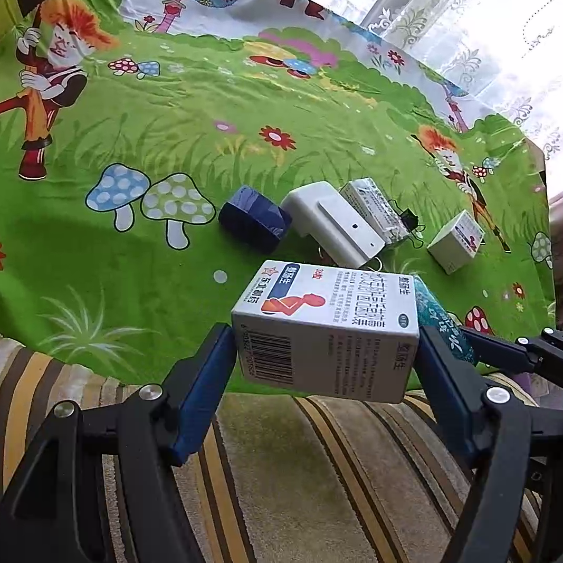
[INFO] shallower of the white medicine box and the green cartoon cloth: the white medicine box
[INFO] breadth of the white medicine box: 2.6 inches
